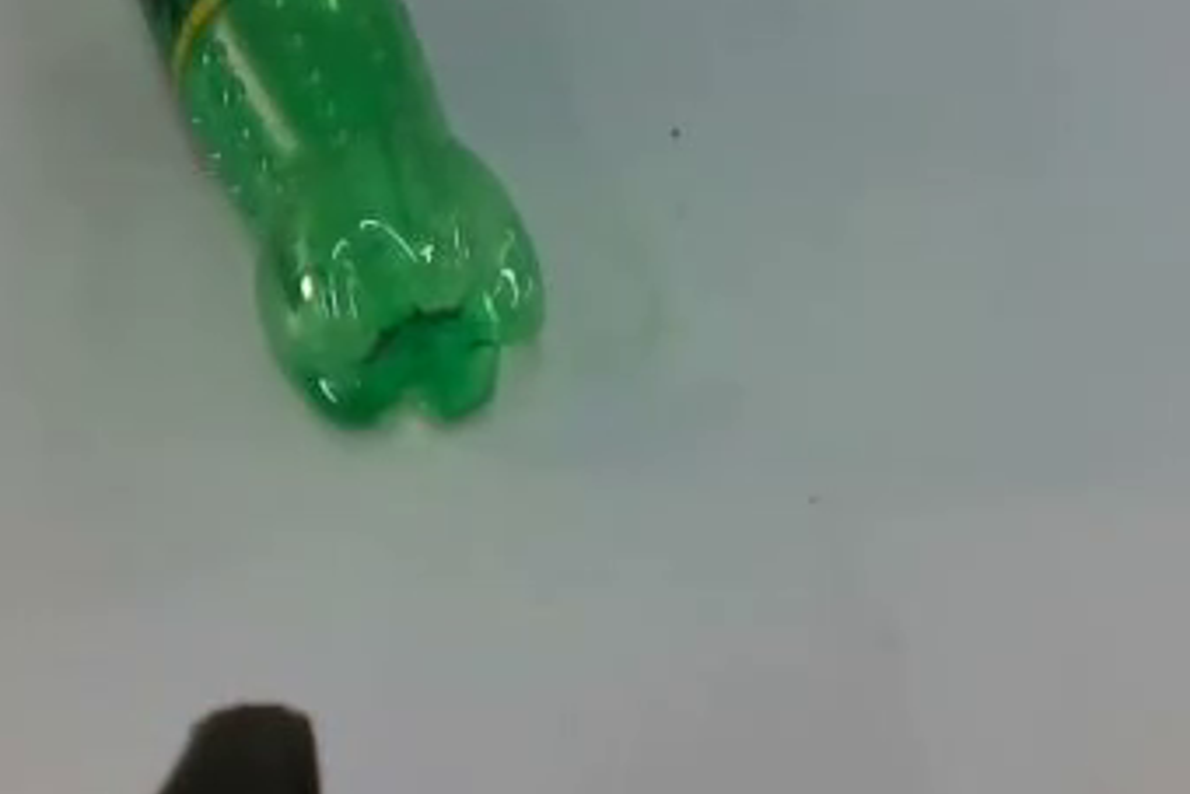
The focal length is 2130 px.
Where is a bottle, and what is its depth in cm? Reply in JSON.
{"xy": [397, 278], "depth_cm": 44.8}
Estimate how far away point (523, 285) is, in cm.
46.3
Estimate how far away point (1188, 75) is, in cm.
52.7
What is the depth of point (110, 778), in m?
0.42
